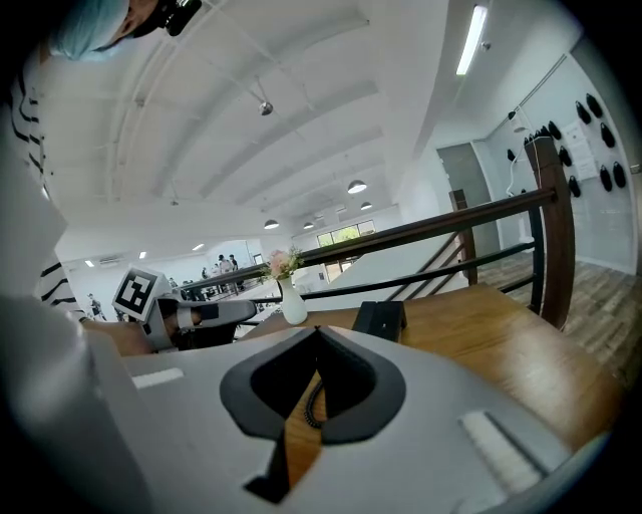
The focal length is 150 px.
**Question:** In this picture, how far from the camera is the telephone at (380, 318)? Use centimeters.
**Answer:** 41.8 centimeters

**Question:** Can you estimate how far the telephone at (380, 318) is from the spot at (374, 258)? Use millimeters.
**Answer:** 1949 millimeters

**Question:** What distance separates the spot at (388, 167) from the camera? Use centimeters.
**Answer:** 459.4 centimeters

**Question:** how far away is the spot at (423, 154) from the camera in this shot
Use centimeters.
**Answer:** 270.9 centimeters

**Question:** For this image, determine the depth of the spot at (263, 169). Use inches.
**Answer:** 179.4 inches

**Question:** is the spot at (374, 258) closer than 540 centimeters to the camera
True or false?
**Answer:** True

